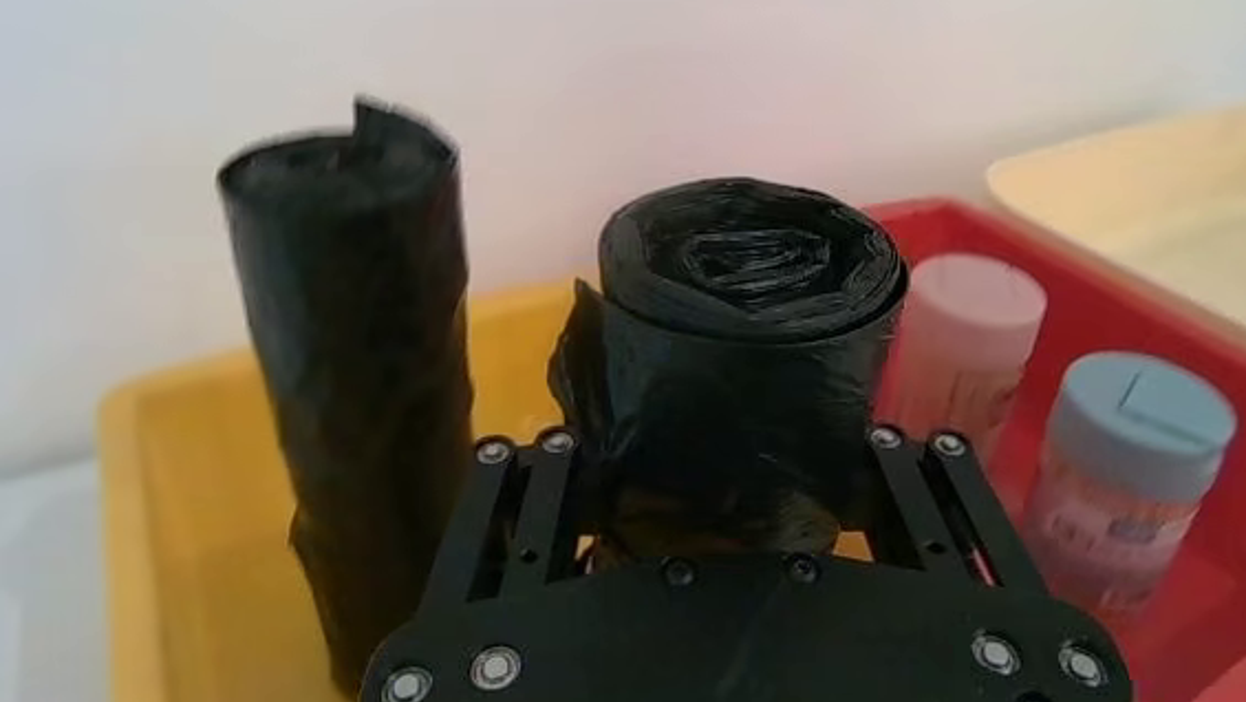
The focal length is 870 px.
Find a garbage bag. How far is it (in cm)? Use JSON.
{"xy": [345, 219], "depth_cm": 16.8}
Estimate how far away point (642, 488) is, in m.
0.145
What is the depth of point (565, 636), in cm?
10.4
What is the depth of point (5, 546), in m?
0.295
